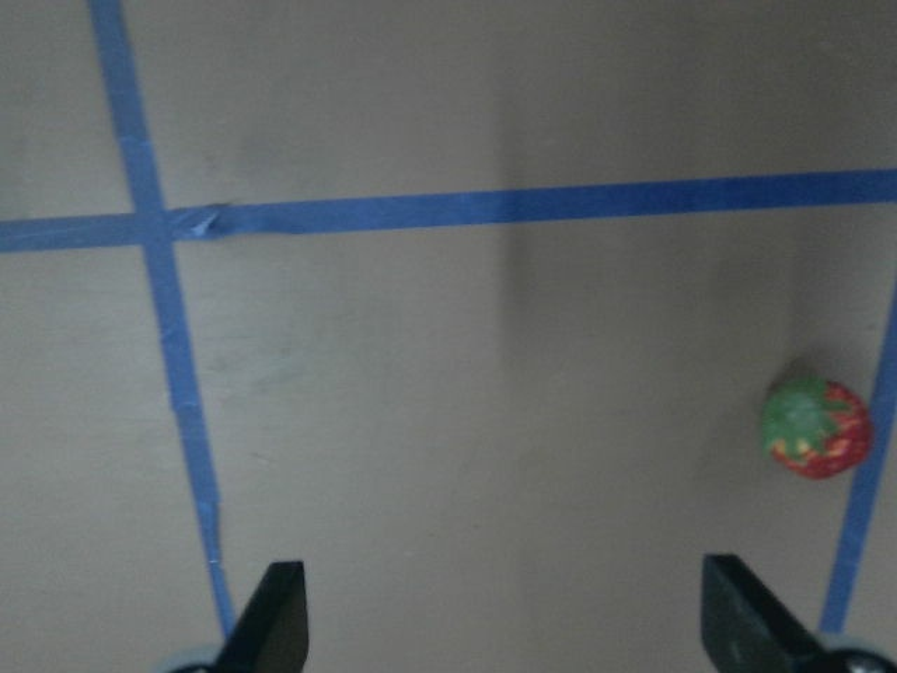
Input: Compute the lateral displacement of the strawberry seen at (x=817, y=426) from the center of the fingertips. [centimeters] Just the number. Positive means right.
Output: 10.0
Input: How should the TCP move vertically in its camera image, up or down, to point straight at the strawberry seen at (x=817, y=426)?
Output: up
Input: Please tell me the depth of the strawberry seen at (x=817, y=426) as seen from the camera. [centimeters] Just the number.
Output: 20.0
